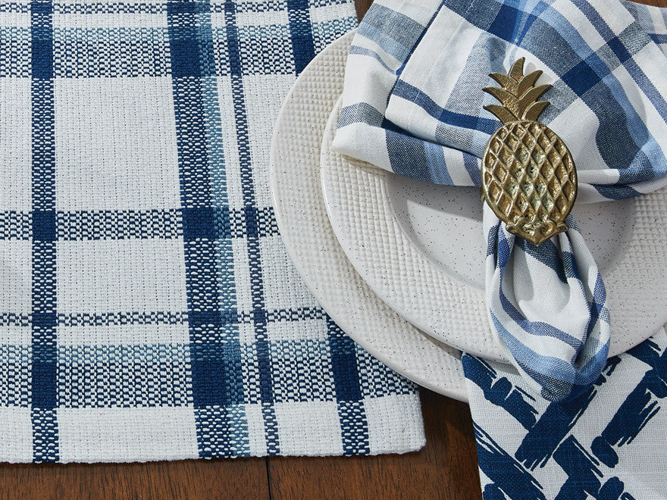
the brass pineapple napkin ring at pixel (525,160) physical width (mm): 50
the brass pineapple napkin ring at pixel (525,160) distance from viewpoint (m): 0.71
